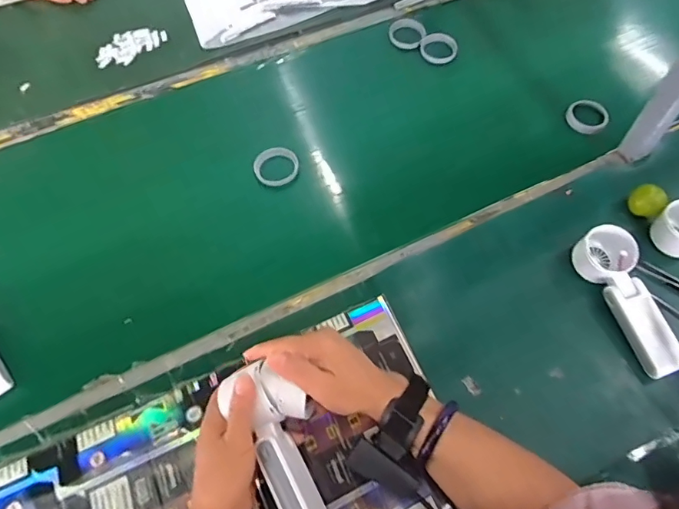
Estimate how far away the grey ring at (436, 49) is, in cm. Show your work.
Edge pixels: (418, 49), (458, 49)
True span ≈ 6.7 cm
Span in the image = 458 − 418 = 40 px
Focal length ≈ 480 px
Depth = focal length × true span ÷ span in the image = 480 × 6.7 ÷ 40 = 80.4 cm
